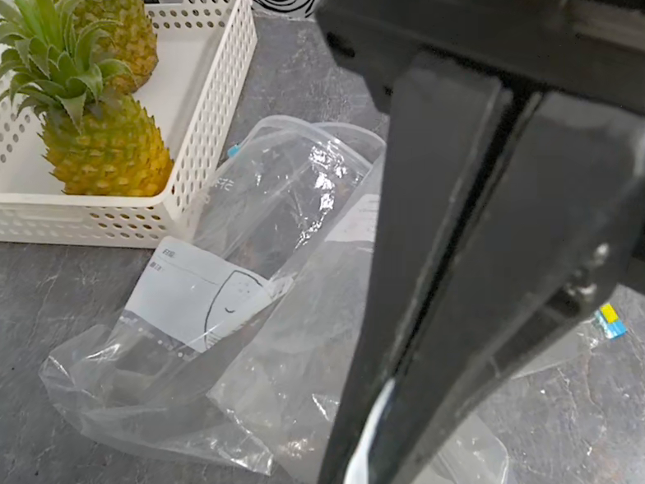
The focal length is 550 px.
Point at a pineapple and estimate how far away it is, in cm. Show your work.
Position in the image: (109, 156)
Edge pixels: (32, 112), (126, 65)
Size in pixels = √((126 - 32)² + (112 - 65)²) = 105 px
Physical size ≈ 8.4 cm
Distance from the camera = focal length × physical size / size in pixels = 550 × 8.4 / 105 = 44.0 cm
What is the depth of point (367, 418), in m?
0.100
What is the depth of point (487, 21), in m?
0.098
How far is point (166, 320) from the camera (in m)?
0.432
